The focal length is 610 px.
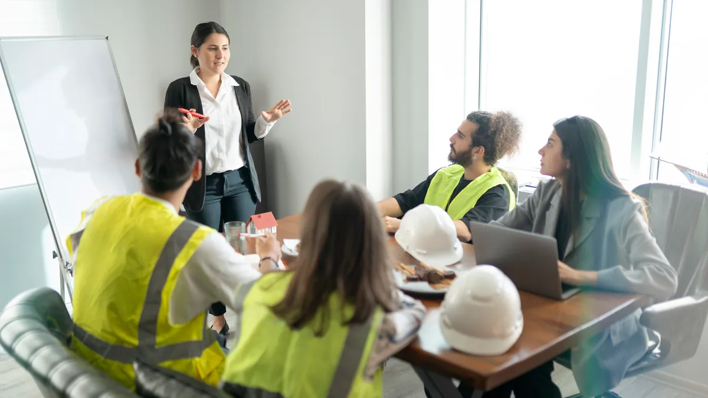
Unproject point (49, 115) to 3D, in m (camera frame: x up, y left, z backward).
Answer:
(0.38, 1.39, -2.80)

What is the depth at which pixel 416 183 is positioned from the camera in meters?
3.58

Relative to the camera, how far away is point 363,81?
3371 mm

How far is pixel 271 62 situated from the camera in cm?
387

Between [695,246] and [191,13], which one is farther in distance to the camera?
[191,13]

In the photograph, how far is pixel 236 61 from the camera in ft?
13.3

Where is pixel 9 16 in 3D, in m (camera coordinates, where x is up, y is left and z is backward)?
(0.93, 1.75, -3.12)

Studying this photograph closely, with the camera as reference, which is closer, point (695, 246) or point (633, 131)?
point (695, 246)

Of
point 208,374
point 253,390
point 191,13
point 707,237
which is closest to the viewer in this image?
point 253,390

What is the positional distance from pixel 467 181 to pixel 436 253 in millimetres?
806

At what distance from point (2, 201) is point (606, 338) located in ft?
9.72

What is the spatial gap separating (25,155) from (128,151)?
2.06ft

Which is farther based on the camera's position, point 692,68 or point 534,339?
point 692,68

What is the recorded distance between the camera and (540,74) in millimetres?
3348

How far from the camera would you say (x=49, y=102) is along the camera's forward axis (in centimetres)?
281

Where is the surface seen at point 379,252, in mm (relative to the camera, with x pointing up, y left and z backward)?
(-112, -53, -1276)

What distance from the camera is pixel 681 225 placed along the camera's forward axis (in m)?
2.05

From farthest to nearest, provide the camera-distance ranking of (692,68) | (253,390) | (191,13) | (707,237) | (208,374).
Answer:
1. (191,13)
2. (692,68)
3. (707,237)
4. (208,374)
5. (253,390)

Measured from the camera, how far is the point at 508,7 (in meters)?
3.42

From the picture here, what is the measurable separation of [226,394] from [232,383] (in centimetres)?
9

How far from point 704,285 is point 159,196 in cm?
174

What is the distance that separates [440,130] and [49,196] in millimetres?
2042

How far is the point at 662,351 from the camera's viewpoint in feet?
6.31
